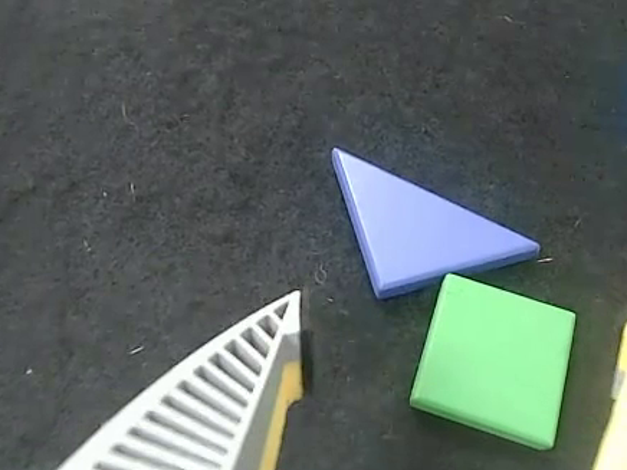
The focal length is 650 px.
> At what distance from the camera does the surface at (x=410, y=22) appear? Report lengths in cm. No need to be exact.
22
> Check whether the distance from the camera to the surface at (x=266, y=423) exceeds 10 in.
No
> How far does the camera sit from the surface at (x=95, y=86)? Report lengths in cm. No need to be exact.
21
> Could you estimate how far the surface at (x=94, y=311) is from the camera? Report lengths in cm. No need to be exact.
18
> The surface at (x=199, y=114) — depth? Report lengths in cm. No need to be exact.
21
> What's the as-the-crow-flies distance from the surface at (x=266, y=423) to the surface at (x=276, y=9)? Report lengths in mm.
164
